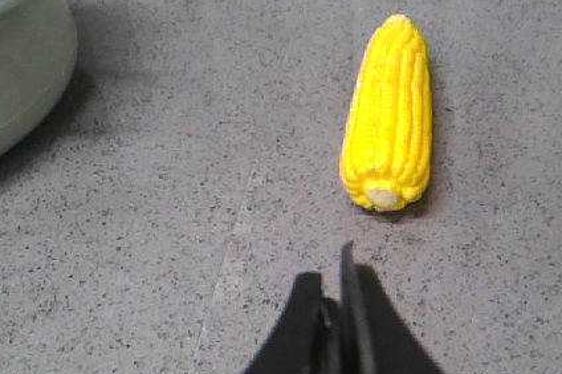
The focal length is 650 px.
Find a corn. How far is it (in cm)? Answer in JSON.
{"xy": [386, 153], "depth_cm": 35.2}
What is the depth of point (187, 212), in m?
0.39
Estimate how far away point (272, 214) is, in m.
0.38
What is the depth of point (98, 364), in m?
0.32
